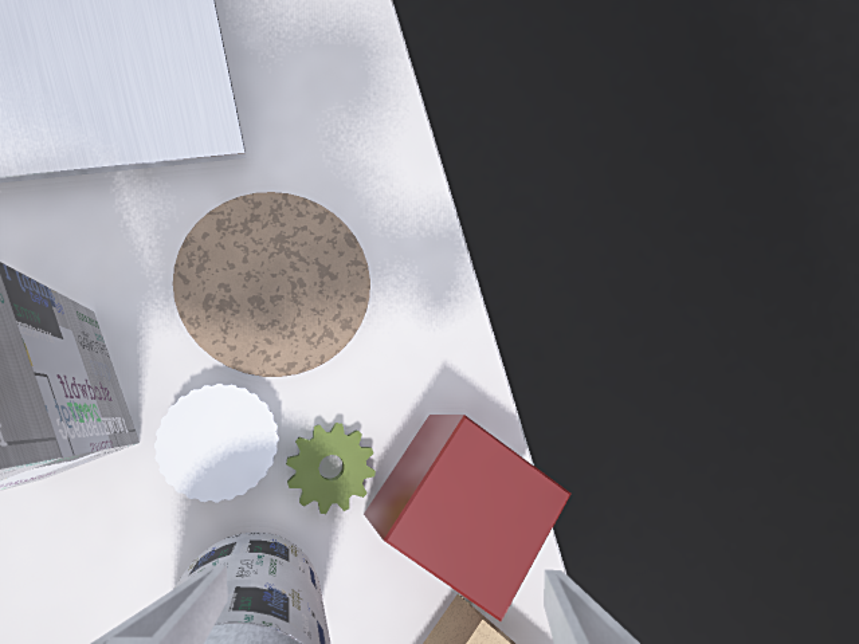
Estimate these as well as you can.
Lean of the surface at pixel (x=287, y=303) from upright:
90 deg
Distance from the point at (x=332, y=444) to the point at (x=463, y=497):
7.4 cm
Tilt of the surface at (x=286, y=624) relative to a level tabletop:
90 deg
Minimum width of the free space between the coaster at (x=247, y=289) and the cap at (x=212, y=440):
0.8 cm
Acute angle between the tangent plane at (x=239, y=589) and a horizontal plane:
90 deg
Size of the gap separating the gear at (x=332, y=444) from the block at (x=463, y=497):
0.6 cm
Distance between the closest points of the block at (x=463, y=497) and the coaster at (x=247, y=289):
5.8 cm
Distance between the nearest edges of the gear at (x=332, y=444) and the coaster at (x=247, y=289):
2.7 cm
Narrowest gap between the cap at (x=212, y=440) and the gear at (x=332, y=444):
0.6 cm
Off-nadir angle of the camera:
18 deg
